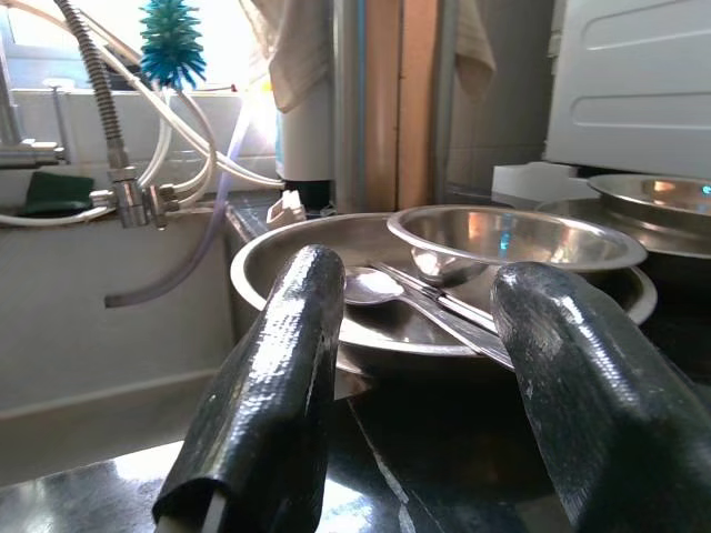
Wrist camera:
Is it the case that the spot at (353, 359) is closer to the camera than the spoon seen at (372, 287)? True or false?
true
